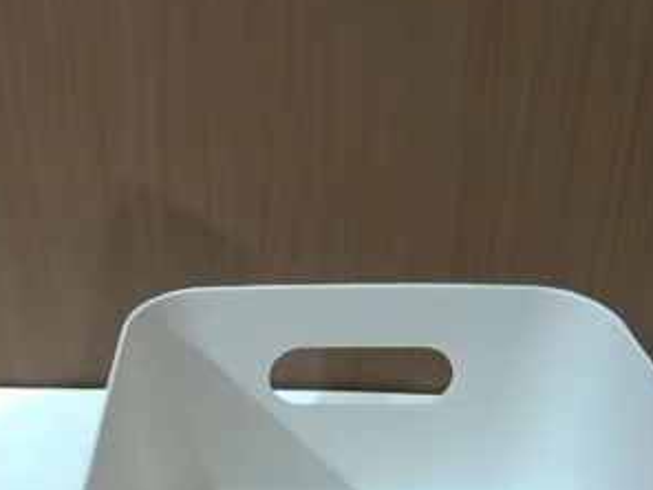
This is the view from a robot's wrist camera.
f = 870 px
Is it the case that the point at (215, 137) is closer to the camera than the point at (188, 367)? True or false? -> false
need distance the point at (89, 168) to the point at (334, 418) -> About 6.8 inches, straight-line.
What is the distance between the camera and the point at (334, 418)? -> About 15.4 inches from the camera.
Please compute the straight-line distance between the point at (276, 120) and the point at (188, 367). -> About 5.1 inches.
How far are the point at (91, 208) and the point at (215, 137) from each other? -> Looks like 3.0 inches.
Need depth of the point at (170, 221) from the camera. -> I'd say 17.6 inches.
